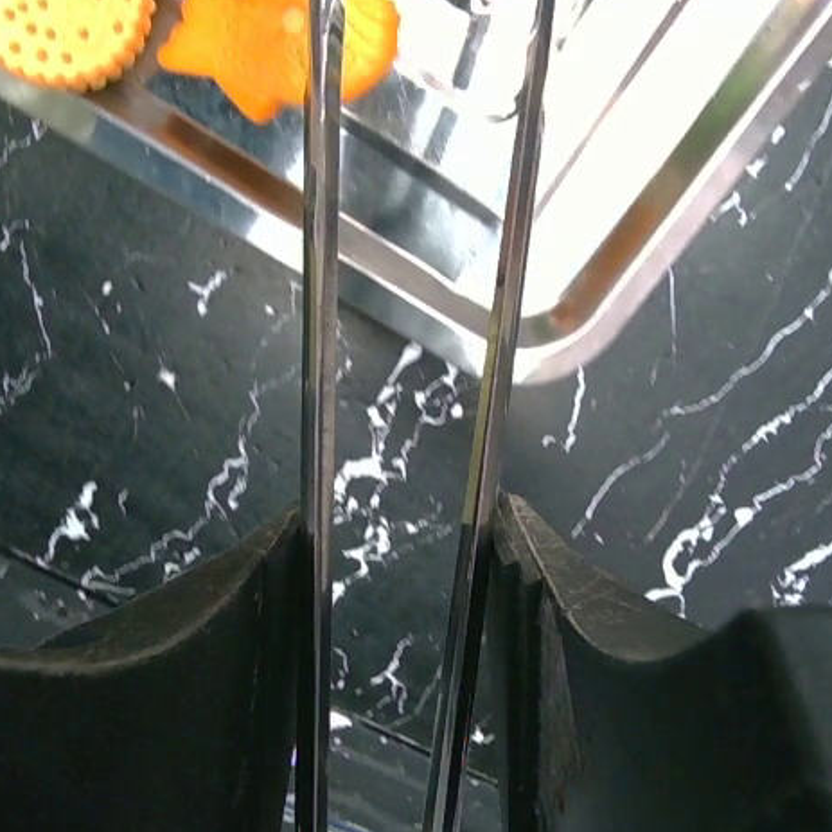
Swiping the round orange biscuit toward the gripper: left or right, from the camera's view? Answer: Right.
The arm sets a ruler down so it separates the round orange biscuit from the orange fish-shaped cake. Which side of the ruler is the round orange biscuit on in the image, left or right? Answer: Left.
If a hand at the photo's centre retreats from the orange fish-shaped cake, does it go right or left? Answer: Right.
